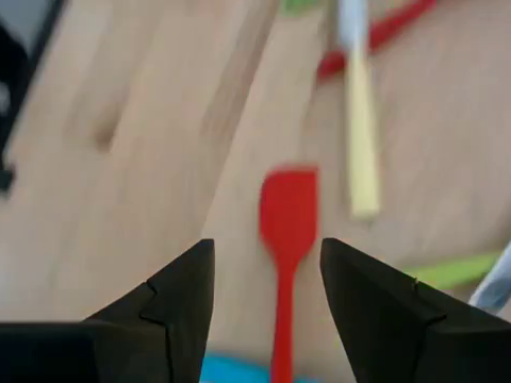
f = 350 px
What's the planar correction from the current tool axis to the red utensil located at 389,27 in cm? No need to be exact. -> right: 9 cm, up: 8 cm
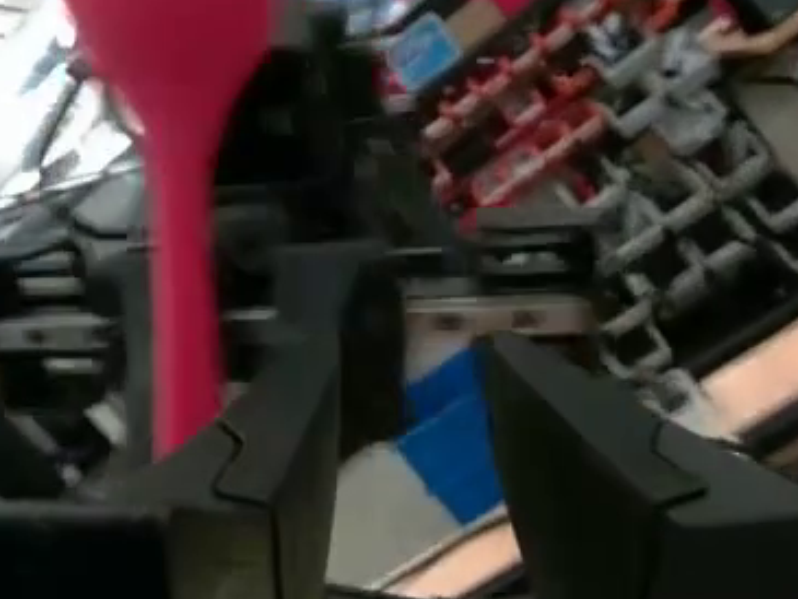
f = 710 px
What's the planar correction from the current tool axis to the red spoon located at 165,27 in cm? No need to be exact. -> left: 4 cm, up: 5 cm
